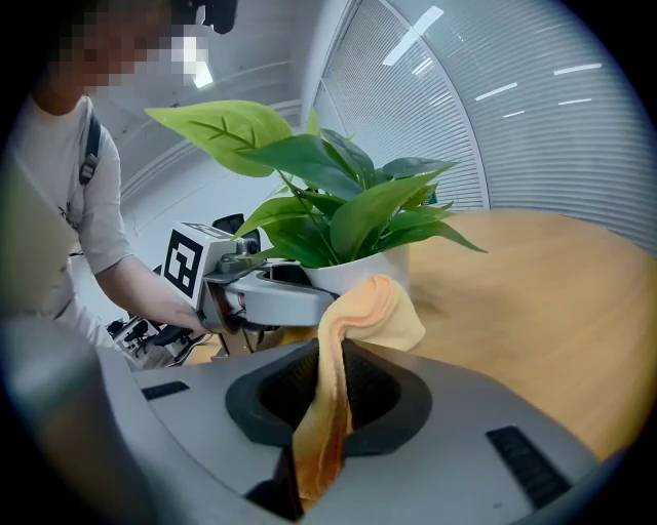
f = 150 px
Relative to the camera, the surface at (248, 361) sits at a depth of 0.06 m.
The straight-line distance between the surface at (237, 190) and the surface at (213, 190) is 0.47 m.
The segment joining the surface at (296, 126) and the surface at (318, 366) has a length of 3.23 m.
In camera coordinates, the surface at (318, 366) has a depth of 0.09 m.
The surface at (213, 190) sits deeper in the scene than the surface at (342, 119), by 0.94 m.
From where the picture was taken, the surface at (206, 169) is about 2.05 m away.
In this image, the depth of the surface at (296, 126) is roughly 2.15 m.
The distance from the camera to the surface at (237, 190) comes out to 2.24 m.
